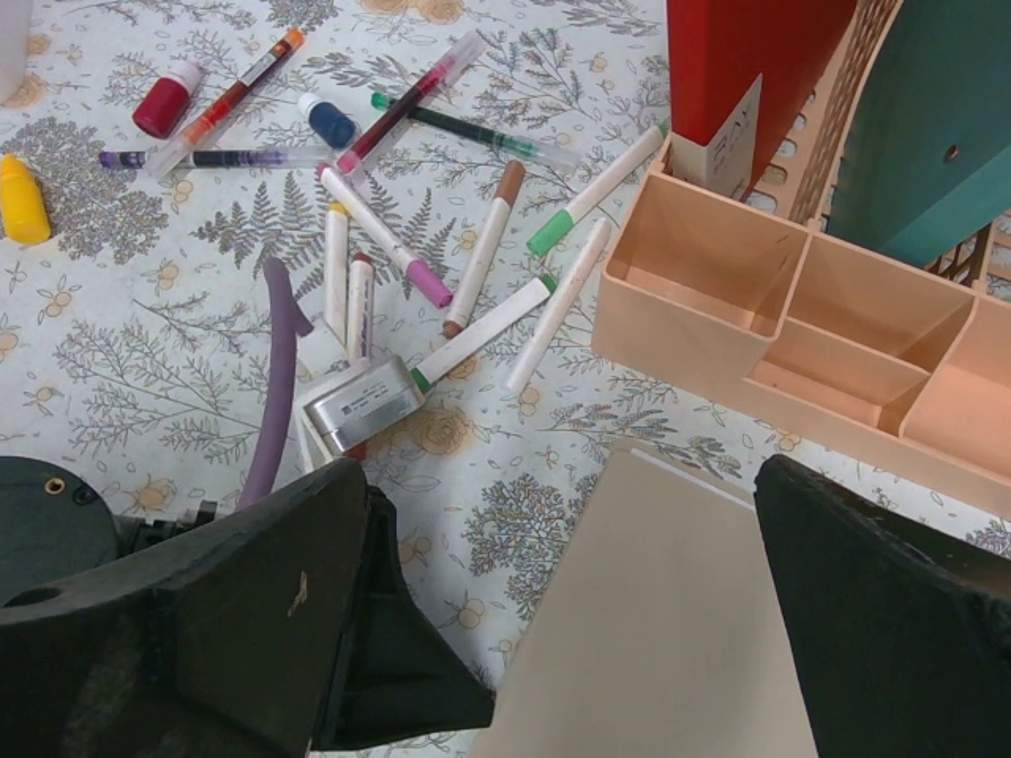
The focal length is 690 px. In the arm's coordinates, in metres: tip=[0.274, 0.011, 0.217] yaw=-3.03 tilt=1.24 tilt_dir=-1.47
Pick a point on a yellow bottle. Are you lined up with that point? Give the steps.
Yellow bottle: pixel (19, 193)
Spot straight below the gripper: (555, 572)
Error right in the picture ≈ -0.315 m
Error up in the picture ≈ 0.214 m
Picture right, in the arm's axes = (cos(yaw), sin(yaw)) = (cos(-3.03), sin(-3.03)) = (-0.994, -0.111)
Picture up, in the arm's axes = (-sin(yaw), cos(yaw)) = (0.111, -0.994)
Move = error right × picture right + error up × picture up = -0.315 × (-0.994, -0.111) + 0.214 × (0.111, -0.994) = (0.337, -0.178) m
Goal = tip + move = (0.274, 0.011) + (0.337, -0.178) = (0.611, -0.167) m
Length of the move = √(0.337² + (-0.178)²) = 0.381 m
Lined up (within 0.02 m)? 0.381 ≥ 0.02, so no
